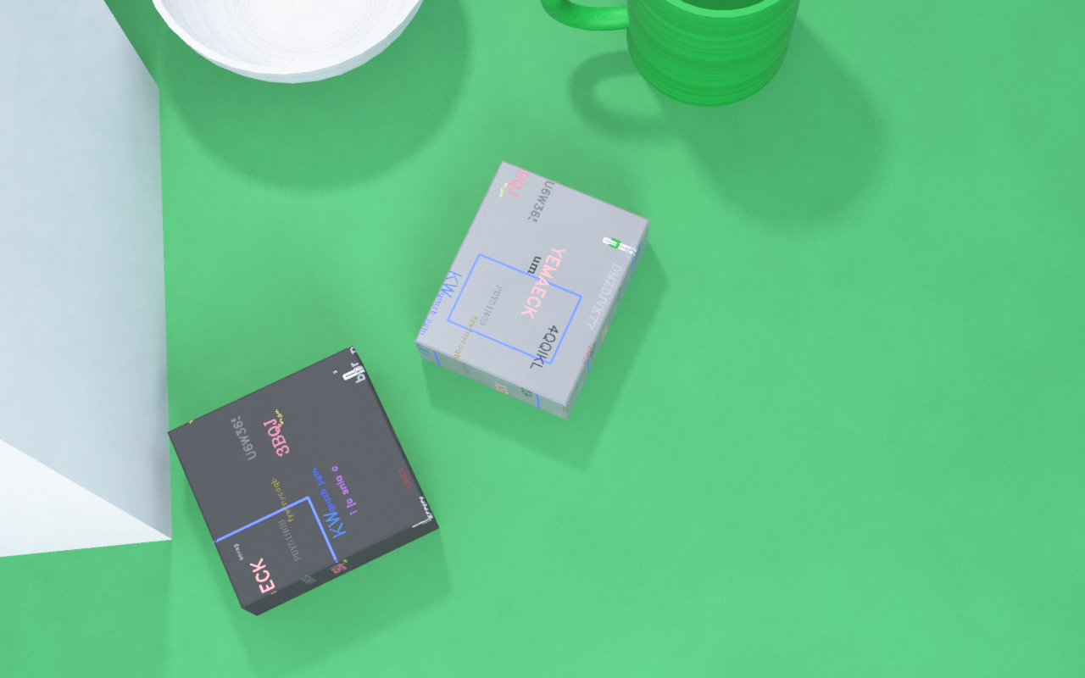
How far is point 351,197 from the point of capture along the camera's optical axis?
0.671 meters

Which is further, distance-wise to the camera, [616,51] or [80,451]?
[616,51]

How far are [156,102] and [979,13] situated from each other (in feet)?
1.182

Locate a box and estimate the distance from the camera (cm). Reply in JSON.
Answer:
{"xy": [302, 481], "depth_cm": 60.7}

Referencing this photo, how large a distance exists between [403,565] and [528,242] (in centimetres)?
13.9

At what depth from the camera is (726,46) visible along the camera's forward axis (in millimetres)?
621

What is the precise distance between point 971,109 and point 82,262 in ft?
1.224

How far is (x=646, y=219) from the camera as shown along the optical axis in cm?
63.6

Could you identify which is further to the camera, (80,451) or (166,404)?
(166,404)

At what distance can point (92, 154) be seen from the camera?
0.575 m

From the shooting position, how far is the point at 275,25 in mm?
690

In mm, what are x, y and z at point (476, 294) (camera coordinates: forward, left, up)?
(630, 26, 18)

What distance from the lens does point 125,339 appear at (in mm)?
593

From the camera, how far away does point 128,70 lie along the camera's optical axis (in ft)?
2.097

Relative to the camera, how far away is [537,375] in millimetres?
619

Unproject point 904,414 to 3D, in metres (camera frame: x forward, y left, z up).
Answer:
(0.636, -0.147, -0.030)

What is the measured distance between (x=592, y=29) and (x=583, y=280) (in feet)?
0.374

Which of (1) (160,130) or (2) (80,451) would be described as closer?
(2) (80,451)
